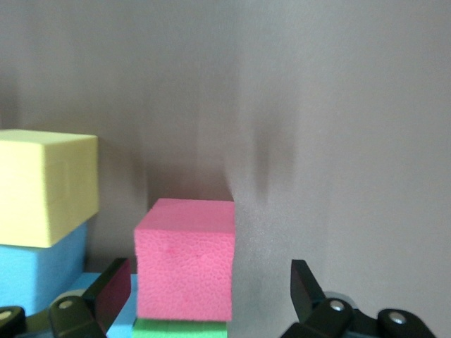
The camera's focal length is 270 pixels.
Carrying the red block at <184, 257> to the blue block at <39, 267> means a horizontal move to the left in the frame.
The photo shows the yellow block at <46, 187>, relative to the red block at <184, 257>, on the left.
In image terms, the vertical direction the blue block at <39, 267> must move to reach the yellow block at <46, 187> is up.
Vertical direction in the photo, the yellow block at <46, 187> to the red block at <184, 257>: down.
